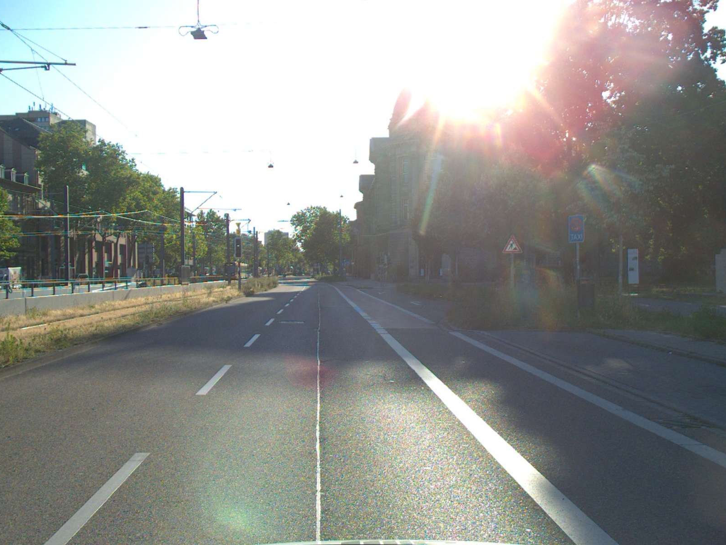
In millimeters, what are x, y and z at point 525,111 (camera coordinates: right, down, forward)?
(10066, -9500, 45422)

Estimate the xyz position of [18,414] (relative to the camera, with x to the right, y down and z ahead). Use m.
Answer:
(-3.67, 1.45, 7.81)

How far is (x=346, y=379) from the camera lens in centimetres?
1059

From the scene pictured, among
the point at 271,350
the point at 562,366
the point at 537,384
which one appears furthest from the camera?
the point at 271,350

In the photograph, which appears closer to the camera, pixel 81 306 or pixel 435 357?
pixel 435 357

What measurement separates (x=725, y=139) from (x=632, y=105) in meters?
5.01

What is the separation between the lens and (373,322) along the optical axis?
72.9ft

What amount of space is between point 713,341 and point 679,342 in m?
0.65

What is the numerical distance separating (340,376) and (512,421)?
147 inches

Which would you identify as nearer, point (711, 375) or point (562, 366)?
point (711, 375)

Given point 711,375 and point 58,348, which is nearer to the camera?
point 711,375

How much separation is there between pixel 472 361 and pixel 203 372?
4.60 m

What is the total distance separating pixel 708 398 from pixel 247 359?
738cm

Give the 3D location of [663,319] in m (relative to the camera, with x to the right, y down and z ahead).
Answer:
(7.50, 1.12, 18.33)

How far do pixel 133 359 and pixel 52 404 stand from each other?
4267 millimetres

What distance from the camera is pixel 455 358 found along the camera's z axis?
13195mm

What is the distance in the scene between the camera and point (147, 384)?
9966mm

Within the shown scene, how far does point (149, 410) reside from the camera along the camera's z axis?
26.4ft

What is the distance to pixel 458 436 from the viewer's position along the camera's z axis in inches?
276

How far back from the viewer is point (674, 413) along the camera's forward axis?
823 cm

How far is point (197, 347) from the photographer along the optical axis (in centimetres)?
1483

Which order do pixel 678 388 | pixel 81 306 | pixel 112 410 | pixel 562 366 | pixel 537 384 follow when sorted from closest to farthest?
1. pixel 112 410
2. pixel 678 388
3. pixel 537 384
4. pixel 562 366
5. pixel 81 306

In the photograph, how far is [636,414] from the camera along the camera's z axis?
8055 millimetres
